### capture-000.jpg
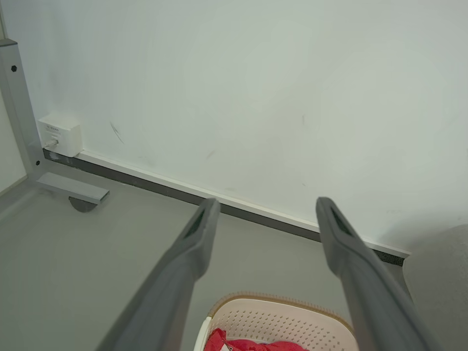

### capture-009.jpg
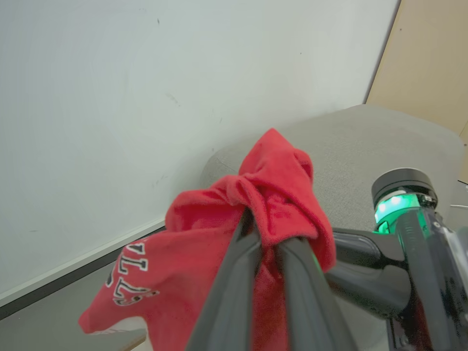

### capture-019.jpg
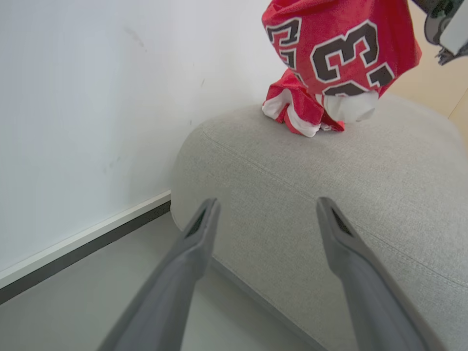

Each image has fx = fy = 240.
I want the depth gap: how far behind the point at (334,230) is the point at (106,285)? Roughly 42.8 cm.
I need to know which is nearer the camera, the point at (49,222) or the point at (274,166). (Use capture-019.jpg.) The point at (274,166).
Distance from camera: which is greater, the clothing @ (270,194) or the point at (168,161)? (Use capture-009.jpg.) The point at (168,161).
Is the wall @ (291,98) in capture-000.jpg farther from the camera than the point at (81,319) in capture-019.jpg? Yes.
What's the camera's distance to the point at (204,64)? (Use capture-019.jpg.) Roughly 55.5 cm.
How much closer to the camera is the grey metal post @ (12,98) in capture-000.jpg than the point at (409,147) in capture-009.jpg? 19.1 cm.
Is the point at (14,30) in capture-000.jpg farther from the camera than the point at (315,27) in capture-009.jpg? No.
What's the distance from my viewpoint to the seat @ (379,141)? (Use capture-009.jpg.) Roughly 71.7 cm.
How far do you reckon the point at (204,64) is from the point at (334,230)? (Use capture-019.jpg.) Roughly 55.5 cm.
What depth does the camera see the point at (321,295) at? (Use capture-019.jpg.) Roughly 32.6 cm.
